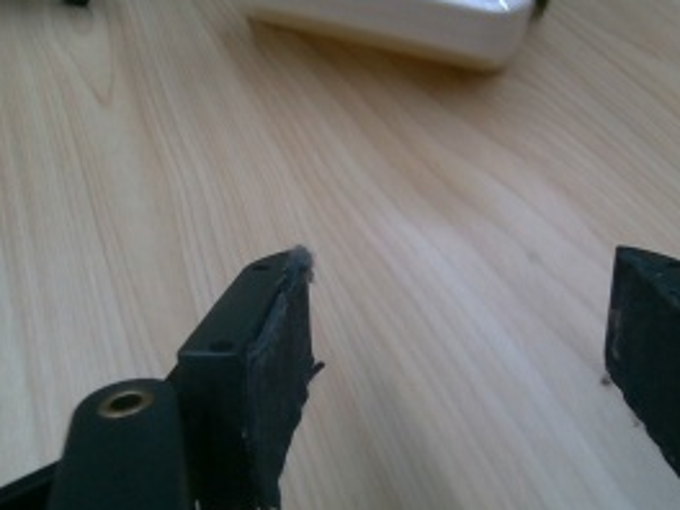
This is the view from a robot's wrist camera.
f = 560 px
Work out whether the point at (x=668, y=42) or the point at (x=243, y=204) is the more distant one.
The point at (x=668, y=42).
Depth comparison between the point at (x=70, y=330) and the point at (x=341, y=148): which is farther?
The point at (x=341, y=148).
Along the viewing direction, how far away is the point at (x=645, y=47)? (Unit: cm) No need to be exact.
25 cm.
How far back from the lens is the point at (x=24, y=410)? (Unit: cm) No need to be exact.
16 cm.
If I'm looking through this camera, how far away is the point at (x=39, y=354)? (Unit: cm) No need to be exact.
17 cm.
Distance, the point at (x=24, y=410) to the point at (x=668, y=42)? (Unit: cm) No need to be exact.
29 cm.
